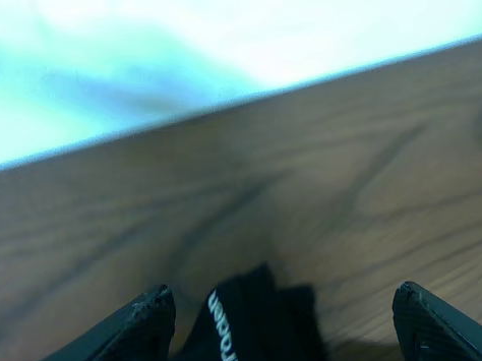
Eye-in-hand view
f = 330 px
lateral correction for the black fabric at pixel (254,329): Left.
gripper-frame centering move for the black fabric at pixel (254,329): 1.5 centimeters left and 6.9 centimeters down.
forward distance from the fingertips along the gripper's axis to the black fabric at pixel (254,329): 4.7 centimeters.
